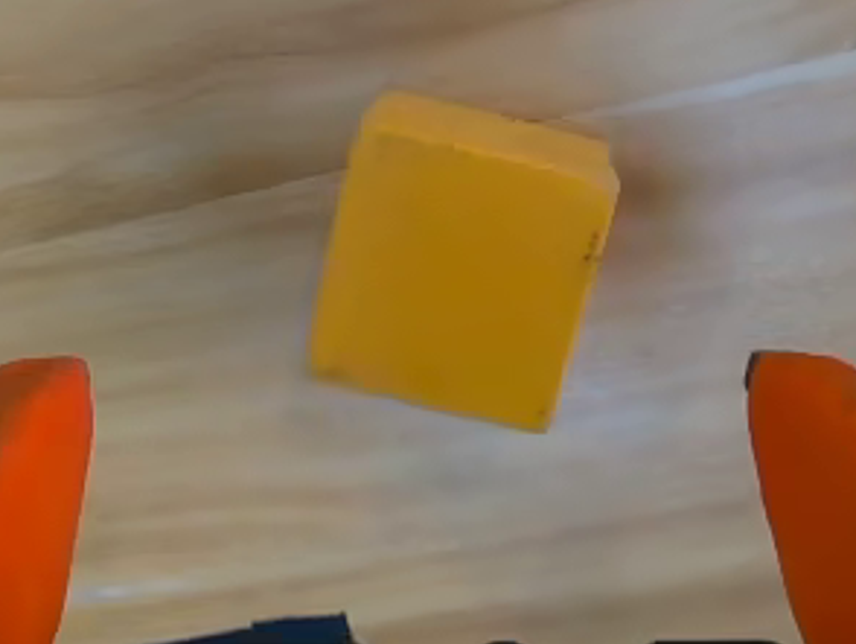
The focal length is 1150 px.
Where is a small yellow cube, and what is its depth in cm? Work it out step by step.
Location: (461, 260)
Opposite edges: (333, 228), (590, 290)
Span in pixels = sqrt((590 - 333)**2 + (290 - 228)**2) = 264 px
True span ~ 3.8 cm
Depth = focal length * true span / span in pixels = 1150 * 3.8 / 264 = 16.6 cm
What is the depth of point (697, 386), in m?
0.208
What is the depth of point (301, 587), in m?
0.231
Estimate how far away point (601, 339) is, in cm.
20.7
